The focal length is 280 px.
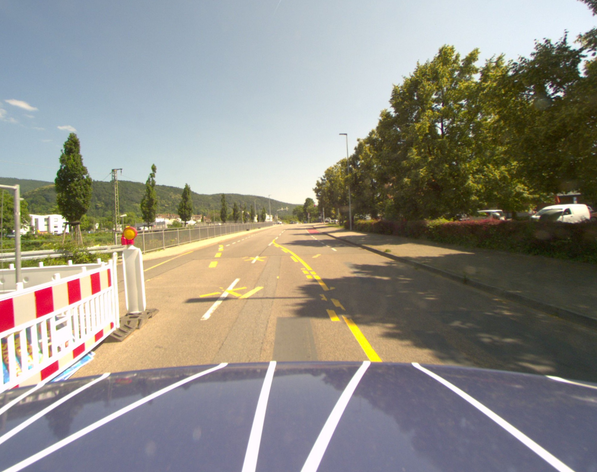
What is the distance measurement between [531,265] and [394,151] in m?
11.7

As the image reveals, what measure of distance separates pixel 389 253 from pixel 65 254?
42.1ft

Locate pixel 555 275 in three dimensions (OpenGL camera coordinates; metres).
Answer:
(5.89, -0.88, -7.08)

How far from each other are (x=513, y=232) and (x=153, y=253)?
16.4 metres

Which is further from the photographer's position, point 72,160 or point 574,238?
point 72,160

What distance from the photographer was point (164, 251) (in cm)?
1657

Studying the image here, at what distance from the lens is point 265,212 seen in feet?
247

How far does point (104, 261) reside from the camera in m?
10.7

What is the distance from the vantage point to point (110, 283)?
369 cm

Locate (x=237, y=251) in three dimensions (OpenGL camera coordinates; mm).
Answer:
(-3518, -877, -15404)

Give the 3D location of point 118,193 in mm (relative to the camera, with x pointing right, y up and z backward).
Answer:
(-23981, 5578, -34423)

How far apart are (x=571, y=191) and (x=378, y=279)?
5.45 meters

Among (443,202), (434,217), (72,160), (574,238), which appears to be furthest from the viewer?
(434,217)

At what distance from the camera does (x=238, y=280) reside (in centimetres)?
791

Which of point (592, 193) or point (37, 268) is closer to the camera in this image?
point (592, 193)

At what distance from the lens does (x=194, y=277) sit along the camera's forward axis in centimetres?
859

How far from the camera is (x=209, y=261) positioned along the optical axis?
12010 millimetres

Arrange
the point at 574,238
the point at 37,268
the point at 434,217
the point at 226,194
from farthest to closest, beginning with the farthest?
the point at 226,194 > the point at 434,217 > the point at 37,268 > the point at 574,238

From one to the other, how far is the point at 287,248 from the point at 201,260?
17.5ft

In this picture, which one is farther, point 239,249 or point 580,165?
point 239,249

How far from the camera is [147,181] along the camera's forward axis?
19.1 metres

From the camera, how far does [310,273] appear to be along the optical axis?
28.7ft

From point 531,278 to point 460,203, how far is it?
28.7 feet
